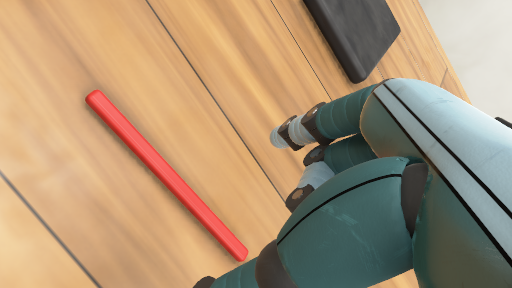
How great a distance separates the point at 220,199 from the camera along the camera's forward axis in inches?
10.00

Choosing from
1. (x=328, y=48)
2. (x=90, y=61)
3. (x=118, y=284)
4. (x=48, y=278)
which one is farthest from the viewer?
(x=328, y=48)

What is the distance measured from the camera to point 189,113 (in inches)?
10.12

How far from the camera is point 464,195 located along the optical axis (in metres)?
0.064

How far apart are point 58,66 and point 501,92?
2853 millimetres

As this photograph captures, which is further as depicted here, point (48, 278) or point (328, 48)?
point (328, 48)

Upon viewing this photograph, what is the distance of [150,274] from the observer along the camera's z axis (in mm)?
206

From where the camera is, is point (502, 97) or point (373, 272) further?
point (502, 97)

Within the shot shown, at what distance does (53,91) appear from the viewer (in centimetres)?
19.9

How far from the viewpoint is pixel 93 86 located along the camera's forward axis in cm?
21.5

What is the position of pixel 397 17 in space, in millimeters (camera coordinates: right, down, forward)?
(227, -203, 601)

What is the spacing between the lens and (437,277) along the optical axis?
65 mm

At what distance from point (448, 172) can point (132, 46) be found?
0.713ft

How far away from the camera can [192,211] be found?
23.0cm

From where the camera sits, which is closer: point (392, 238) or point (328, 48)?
point (392, 238)

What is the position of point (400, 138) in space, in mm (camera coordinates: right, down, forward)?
(35, -1, 90)

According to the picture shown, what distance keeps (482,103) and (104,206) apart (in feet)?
9.442

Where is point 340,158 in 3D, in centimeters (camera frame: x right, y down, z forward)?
(3.2, 0.6, 14.3)

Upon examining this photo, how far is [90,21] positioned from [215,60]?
0.094 meters

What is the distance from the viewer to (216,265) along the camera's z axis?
0.237 metres

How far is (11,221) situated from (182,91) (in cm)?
12.9

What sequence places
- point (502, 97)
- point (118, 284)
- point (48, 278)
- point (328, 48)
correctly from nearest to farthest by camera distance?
point (48, 278)
point (118, 284)
point (328, 48)
point (502, 97)
